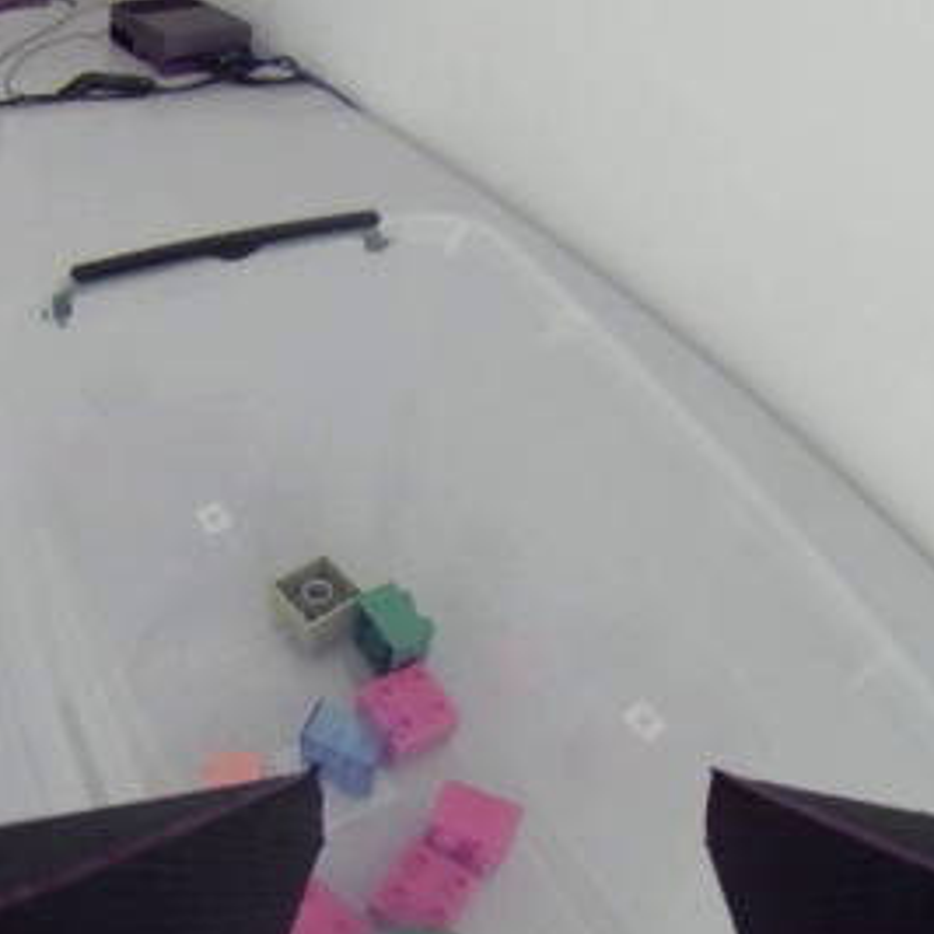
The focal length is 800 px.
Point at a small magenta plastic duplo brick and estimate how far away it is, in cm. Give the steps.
Location: (473, 816)
Opposite edges: (431, 813), (512, 845)
Span in pixels = sqrt((512 - 431)**2 + (845 - 813)**2) = 87 px
Actual span ~ 3.2 cm
Depth = focal length * actual span / span in pixels = 800 * 3.2 / 87 = 29.4 cm
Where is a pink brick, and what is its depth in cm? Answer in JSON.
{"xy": [404, 701], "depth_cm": 31.9}
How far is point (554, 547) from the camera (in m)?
0.274
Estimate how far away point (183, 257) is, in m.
0.213
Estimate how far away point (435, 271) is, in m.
0.270
